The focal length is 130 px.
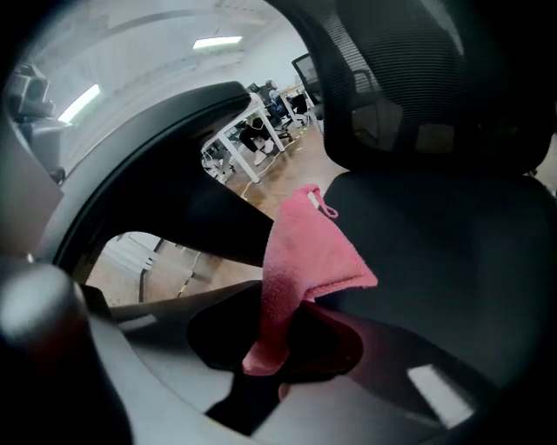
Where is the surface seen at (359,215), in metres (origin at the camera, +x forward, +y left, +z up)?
(0.149, -0.101, 0.007)

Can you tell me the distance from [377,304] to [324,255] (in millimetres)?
70

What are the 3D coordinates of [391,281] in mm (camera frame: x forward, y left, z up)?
(90, -100, -55)

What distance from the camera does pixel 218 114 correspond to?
6.6 cm

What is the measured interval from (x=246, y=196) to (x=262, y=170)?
48.6 cm

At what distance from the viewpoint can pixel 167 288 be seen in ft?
3.789

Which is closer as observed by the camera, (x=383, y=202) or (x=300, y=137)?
(x=383, y=202)

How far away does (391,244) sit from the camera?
0.357 feet

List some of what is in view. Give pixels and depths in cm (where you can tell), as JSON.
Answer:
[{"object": "cloth", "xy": [300, 252], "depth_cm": 8.6}, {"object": "dark seat", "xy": [452, 252]}]

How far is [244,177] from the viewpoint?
6.056ft

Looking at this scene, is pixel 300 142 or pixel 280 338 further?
pixel 300 142

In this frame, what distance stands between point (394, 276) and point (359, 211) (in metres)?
0.088

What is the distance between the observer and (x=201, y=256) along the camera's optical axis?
120.7 centimetres

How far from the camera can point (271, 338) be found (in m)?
0.076

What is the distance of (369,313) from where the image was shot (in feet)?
0.273

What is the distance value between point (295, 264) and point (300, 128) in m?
2.684

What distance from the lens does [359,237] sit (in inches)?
5.16

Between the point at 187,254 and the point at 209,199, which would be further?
the point at 187,254
